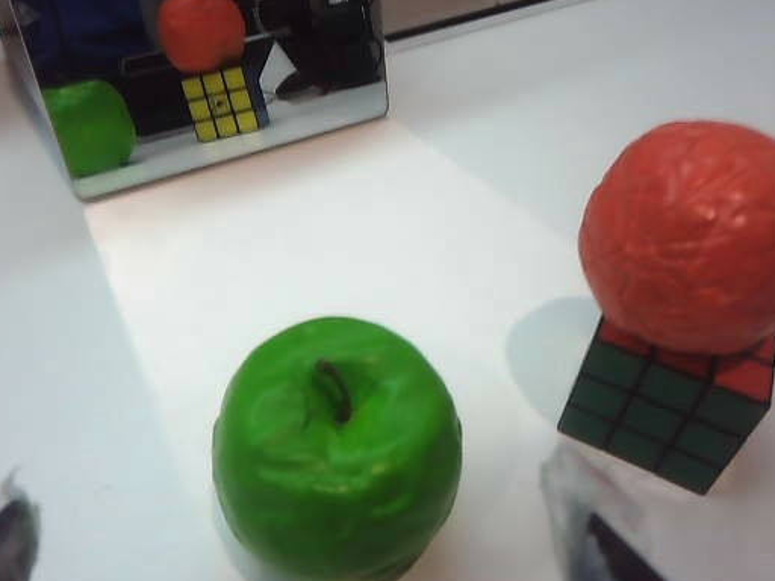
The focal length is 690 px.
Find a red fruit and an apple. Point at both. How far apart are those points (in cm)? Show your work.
Red fruit: at (704, 254), depth ≈ 19.4 cm
Apple: at (336, 451), depth ≈ 19.3 cm
Difference across the image ≈ 11.7 cm
Depth difference = 19.4 − 19.3 = 0.1 cm
Total distance = √(difference across the image² + depth difference²) = √(11.7² + 0.1²) = 11.7 cm
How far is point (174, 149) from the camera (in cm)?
38.3
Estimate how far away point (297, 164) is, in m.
0.405
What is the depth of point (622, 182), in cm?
21.5
